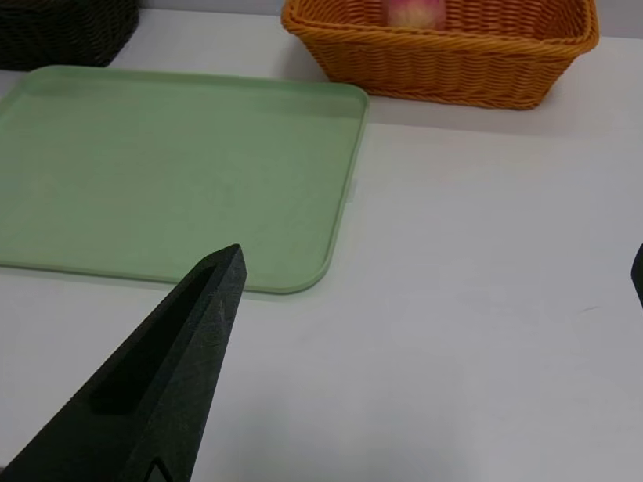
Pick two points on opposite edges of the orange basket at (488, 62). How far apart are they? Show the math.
Actual size ≈ 25.2 cm
Edges: (311, 53), (582, 53)
Size in the image = 582 - 311 = 271 px
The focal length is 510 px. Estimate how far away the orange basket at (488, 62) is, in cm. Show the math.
Distance from the camera = focal length · actual size / size in the image = 510 · 25.2 / 271 = 47.4 cm
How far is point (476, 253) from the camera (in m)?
0.414
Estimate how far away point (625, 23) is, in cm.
60.6
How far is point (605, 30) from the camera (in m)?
0.617
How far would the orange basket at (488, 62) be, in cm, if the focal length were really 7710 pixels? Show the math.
Distance from the camera = focal length · actual size / size in the image = 7710 · 25.2 / 271 = 716.9 cm
